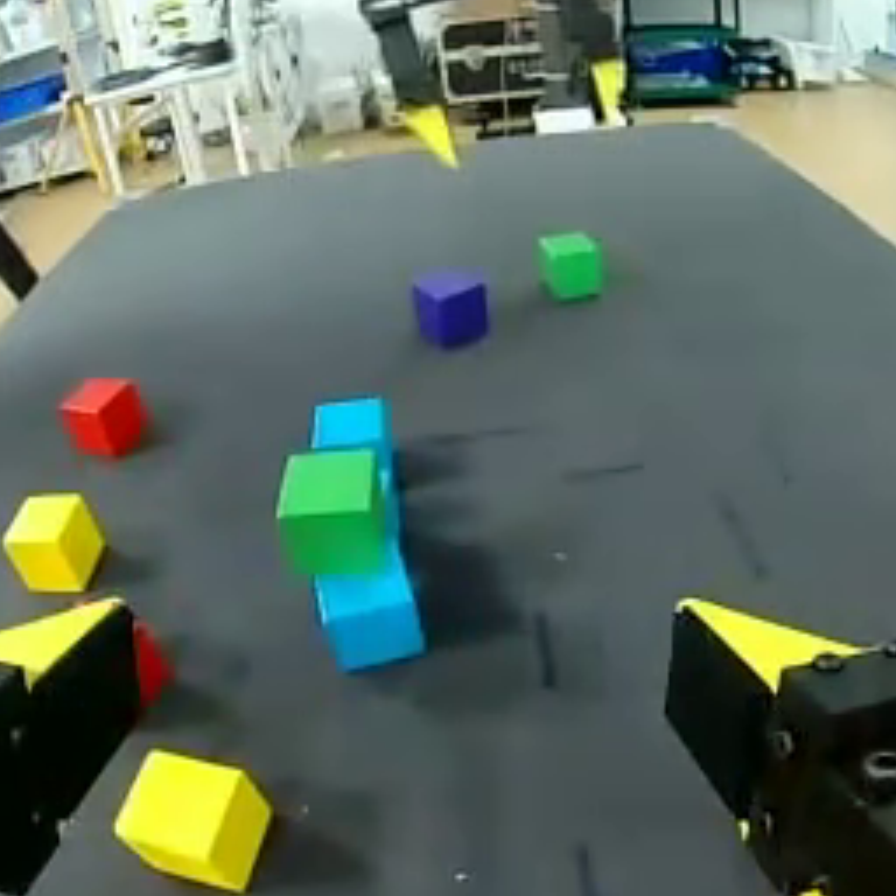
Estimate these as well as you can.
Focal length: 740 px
Query: The purple cube near column 449, row 299 is how far from the yellow cube near column 190, row 817, in mm?
Result: About 293 mm apart.
Query: Determine the physical width of the green cube near column 330, row 491. In mm, please.
Result: About 32 mm, judging by the image.
Query: Quick one: depth of the green cube near column 330, row 491, in mm?
Result: Somewhere near 229 mm.
Query: i need the depth for the red cube near column 106, row 421
In mm, please.
Result: Depth: 350 mm.
